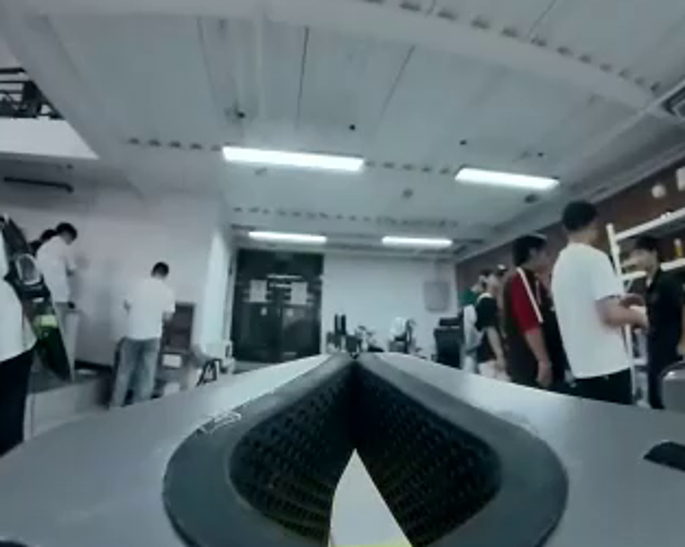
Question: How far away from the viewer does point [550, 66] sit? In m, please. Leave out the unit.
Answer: 1.75

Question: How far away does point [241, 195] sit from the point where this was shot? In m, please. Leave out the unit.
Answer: 4.56

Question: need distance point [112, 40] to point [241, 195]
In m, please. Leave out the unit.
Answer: 2.91

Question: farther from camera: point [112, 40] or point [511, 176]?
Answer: point [511, 176]

